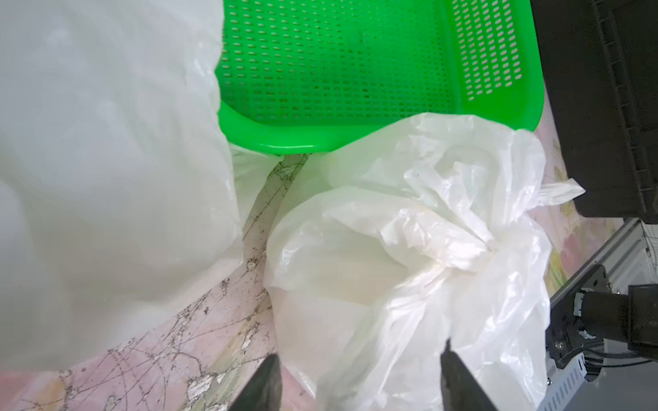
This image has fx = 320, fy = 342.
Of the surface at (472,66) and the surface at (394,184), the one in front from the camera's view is the surface at (394,184).
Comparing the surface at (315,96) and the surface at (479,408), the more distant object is the surface at (315,96).
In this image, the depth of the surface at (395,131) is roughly 18.5 centimeters.
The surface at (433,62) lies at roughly 39.8 centimeters from the camera.
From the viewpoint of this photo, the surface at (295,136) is 21.3 centimeters away.
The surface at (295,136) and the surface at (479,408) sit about 17.3 centimeters from each other.
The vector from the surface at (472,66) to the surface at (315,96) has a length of 21.8 centimeters.
